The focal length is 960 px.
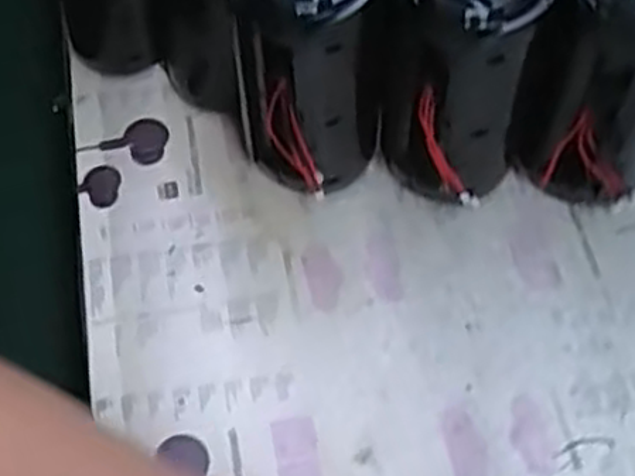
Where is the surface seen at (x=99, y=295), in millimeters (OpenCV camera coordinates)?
(-104, 28, 451)

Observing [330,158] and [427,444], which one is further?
[330,158]

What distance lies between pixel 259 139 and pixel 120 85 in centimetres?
10.5

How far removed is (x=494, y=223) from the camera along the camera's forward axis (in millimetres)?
480

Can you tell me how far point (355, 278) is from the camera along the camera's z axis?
46.0 centimetres

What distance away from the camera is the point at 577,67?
15.78 inches

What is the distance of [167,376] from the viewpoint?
1.409 feet

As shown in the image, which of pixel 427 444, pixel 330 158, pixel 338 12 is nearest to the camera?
pixel 338 12

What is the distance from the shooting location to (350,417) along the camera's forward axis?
42.4 centimetres

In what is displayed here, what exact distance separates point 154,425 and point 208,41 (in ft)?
0.648

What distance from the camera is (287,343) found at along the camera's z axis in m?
0.442

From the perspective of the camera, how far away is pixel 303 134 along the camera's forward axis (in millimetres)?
435

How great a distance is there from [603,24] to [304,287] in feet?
0.570

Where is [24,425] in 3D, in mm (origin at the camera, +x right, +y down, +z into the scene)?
(-108, 70, 346)

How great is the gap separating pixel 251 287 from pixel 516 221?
13.5 cm

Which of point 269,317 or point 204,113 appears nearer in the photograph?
point 269,317

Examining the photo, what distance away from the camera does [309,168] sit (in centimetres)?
44.7

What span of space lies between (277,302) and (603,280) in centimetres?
15.4

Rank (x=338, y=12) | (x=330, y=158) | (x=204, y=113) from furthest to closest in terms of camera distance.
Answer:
(x=204, y=113)
(x=330, y=158)
(x=338, y=12)

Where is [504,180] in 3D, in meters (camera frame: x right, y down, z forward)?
(0.092, -0.029, 0.487)

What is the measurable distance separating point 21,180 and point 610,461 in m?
0.820

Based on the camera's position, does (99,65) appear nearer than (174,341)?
No

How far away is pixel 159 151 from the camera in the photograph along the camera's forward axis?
0.497m
